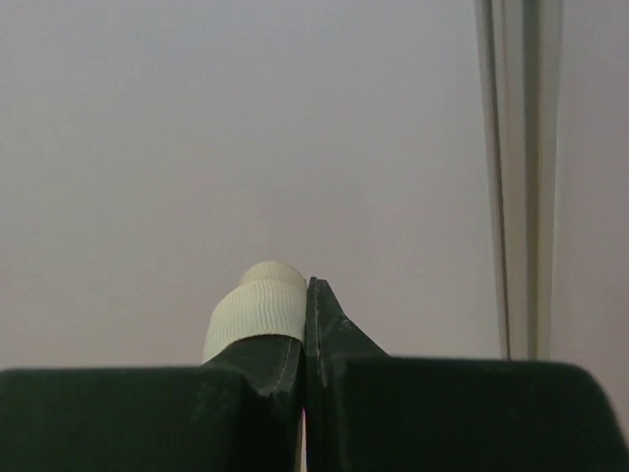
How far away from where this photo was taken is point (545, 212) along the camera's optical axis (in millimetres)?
281

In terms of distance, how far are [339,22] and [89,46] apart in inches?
5.23

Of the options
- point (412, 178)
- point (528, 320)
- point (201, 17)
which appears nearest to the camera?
point (201, 17)

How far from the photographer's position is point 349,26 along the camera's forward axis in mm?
237

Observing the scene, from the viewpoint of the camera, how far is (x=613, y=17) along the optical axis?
0.214 meters

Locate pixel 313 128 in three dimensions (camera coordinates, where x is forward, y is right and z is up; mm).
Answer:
(264, 0, 65)

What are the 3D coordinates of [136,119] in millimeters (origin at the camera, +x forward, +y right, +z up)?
(248, -103, 67)

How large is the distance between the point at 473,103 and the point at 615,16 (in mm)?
79

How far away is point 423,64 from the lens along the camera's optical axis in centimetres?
25.3

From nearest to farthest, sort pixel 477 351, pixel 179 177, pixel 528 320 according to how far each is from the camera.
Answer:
pixel 179 177
pixel 528 320
pixel 477 351

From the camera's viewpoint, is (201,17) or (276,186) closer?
(201,17)

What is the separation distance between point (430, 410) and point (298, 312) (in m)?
0.077

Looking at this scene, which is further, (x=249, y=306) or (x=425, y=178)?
(x=425, y=178)

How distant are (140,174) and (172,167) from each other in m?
0.020

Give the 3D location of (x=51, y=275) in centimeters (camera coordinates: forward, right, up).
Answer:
(29.3, -18.0, -2.7)

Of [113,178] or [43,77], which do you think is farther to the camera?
[113,178]

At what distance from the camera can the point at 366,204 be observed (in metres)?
0.296

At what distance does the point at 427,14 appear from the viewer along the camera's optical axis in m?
0.241

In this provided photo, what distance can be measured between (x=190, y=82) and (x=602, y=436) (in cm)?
25.0

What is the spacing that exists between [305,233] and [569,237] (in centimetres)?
17.2

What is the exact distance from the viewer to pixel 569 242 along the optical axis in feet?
0.933

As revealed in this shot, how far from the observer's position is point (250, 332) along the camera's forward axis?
96 mm

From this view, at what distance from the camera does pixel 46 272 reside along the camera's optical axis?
0.292m
